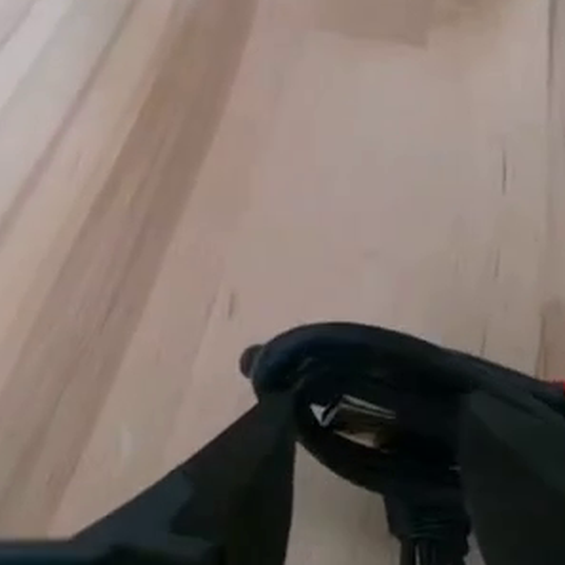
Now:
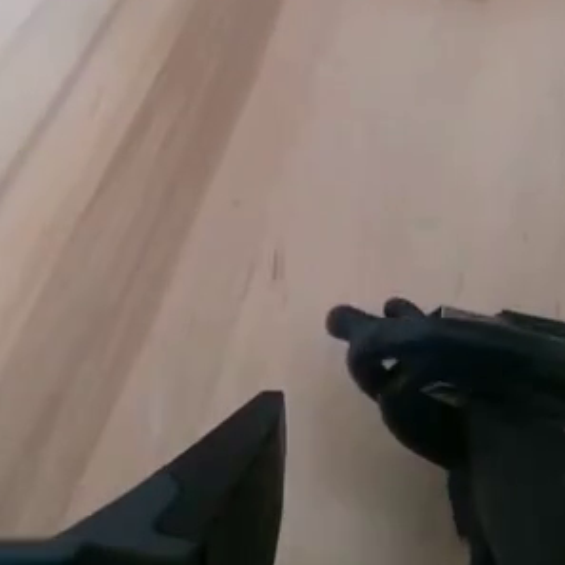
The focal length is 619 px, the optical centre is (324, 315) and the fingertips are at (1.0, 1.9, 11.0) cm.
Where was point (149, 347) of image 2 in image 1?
[120, 380]
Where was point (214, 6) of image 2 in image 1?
[180, 68]
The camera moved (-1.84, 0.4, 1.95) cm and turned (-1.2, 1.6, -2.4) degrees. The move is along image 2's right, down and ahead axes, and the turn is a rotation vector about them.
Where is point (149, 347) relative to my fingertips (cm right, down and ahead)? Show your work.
In image 1: (120, 380)
Lens distortion: small
Corrected for the turn = (120, 380) rotated by (1.2, -1.6, 2.4) degrees = (99, 358)
Disparity in x = 99 - 149 = -50 px
Pixels from centre = 99 - 324 = -225 px
Depth = (focal length * move right - pixels from centre * move ahead) / disparity = (619 * (-1.84) - (-225) * 1.95) / (-50) = (-1138.96 - (-438.75)) / (-50) = -700.21 / (-50) = 14.0 cm
Right of the camera = (x - centre x) * depth / focal length = (149 - 324) * 14.0 / 619 = -4.0 cm
Down from the camera = (y - centre y) * depth / focal length = (347 - 315) * 14.0 / 619 = 0.7 cm
Offset = (right, down, depth) - fingertips = (-4.0, 0.7, 14.0) - (1.0, 1.9, 11.0) = (-5.0, -1.2, 3.0) cm
Between the fingers? no
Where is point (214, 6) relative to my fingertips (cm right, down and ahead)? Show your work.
In image 1: (180, 68)
Lens distortion: small
Corrected for the turn = (180, 68) rotated by (1.2, -1.6, 2.4) degrees = (171, 45)
Disparity in x = 171 - 214 = -43 px
Pixels from centre = 171 - 324 = -153 px
Depth = (focal length * move right - pixels from centre * move ahead) / disparity = (619 * (-1.84) - (-153) * 1.95) / (-43) = (-1138.96 - (-298.35)) / (-43) = -840.61 / (-43) = 19.5 cm
Right of the camera = (x - centre x) * depth / focal length = (214 - 324) * 19.5 / 619 = -3.5 cm
Down from the camera = (y - centre y) * depth / focal length = (6 - 315) * 19.5 / 619 = -9.7 cm
Offset = (right, down, depth) - fingertips = (-3.5, -9.7, 19.5) - (1.0, 1.9, 11.0) = (-4.5, -11.6, 8.5) cm
Between the fingers? no
